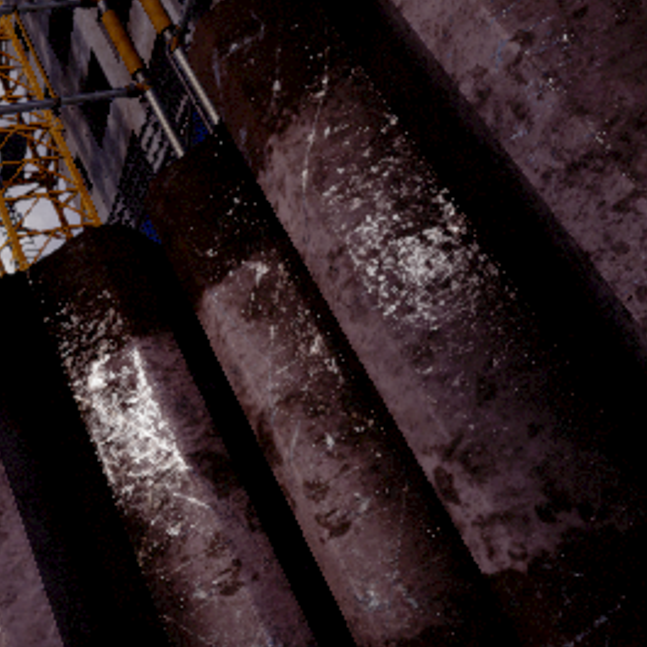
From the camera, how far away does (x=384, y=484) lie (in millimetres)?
1648

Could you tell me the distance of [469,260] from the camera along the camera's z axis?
52.5 inches

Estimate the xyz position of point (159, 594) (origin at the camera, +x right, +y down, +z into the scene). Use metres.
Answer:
(-0.37, 0.62, 1.74)

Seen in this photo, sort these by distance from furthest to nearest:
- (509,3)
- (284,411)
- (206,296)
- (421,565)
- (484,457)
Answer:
1. (206,296)
2. (284,411)
3. (421,565)
4. (484,457)
5. (509,3)

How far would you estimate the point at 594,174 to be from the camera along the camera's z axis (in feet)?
3.19

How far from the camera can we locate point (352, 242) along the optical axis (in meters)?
1.41

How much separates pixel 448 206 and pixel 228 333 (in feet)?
2.25

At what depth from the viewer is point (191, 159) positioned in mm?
1978

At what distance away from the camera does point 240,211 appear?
6.22 ft

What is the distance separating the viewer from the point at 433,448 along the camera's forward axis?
4.34 ft

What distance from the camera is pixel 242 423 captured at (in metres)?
2.05

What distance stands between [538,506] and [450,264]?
405 mm

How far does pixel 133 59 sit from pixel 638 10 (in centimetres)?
228

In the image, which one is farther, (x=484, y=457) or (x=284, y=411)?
(x=284, y=411)

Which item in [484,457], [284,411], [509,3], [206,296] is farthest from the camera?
[206,296]

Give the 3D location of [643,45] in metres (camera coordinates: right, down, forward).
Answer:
(0.36, -0.32, 0.97)

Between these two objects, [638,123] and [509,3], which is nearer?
[638,123]

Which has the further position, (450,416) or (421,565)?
(421,565)

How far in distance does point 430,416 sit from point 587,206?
46 centimetres

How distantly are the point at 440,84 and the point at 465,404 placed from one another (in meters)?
0.50

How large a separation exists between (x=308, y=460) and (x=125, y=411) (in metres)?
0.49

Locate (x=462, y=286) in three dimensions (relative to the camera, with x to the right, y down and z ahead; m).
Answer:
(0.22, -0.06, 1.33)

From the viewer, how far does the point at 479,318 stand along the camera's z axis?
1307 mm
